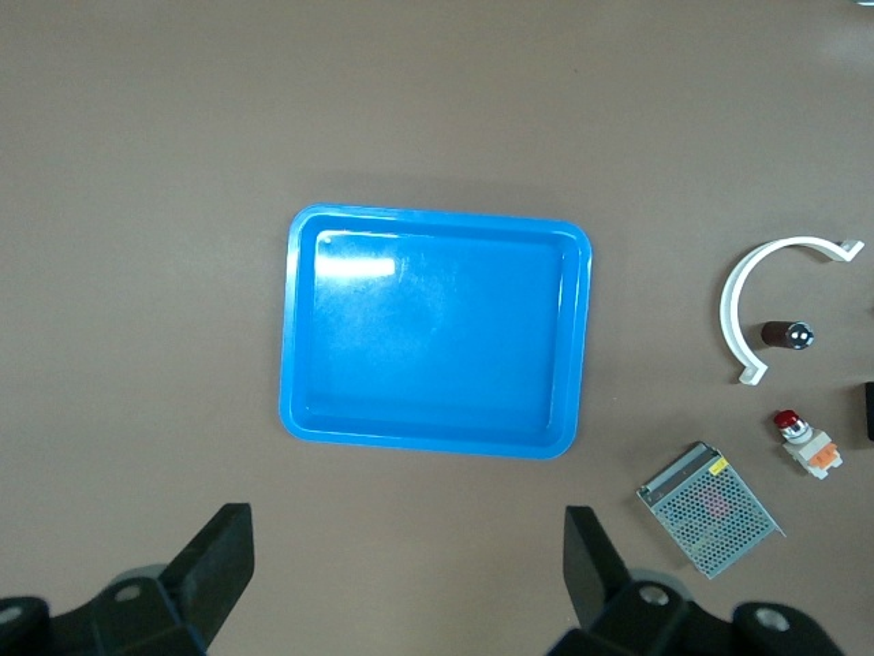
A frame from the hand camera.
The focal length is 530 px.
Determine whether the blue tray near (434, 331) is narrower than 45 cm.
Yes.
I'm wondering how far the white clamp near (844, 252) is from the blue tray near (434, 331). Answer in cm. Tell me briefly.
46.1 cm
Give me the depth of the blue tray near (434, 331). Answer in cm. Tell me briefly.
Looks like 61.2 cm.
